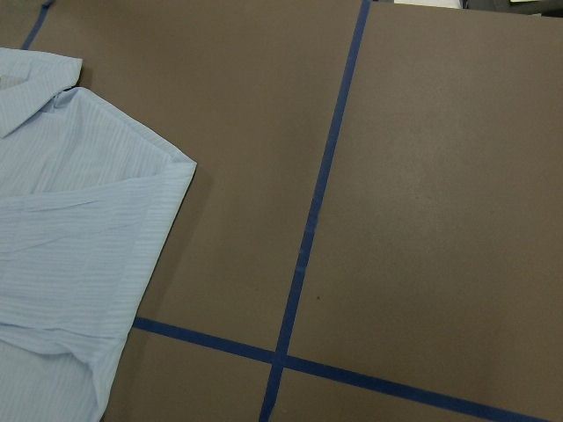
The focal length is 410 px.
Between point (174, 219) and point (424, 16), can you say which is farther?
point (424, 16)

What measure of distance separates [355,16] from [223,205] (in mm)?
266

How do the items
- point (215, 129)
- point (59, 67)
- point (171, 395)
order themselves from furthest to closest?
point (59, 67), point (215, 129), point (171, 395)

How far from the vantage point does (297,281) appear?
36.1 cm

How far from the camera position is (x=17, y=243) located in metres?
0.40

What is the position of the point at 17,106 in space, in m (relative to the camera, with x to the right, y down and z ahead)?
(-0.303, -0.118, 0.463)

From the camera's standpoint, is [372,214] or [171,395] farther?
[372,214]

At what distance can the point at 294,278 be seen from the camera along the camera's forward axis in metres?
0.36

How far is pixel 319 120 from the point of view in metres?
0.42

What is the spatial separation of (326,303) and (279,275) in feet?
0.16

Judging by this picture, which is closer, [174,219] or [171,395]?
[171,395]

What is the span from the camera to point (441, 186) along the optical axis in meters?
0.38

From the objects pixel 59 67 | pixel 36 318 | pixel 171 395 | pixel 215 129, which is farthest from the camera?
pixel 59 67

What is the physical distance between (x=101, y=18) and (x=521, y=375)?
1.914 feet

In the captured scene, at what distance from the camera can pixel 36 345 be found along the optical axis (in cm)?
36.0

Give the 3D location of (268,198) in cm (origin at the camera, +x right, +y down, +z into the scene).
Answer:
(-1.3, -1.1, 39.4)

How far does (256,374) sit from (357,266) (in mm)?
125

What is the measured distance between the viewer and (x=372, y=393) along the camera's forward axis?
322mm

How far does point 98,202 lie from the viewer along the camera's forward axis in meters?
0.41

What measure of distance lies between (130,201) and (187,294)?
11.4 cm

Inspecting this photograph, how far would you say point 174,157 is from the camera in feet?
1.38

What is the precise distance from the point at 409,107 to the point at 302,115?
0.11 m

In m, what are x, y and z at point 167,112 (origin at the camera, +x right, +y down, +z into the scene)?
(-0.126, -0.107, 0.444)
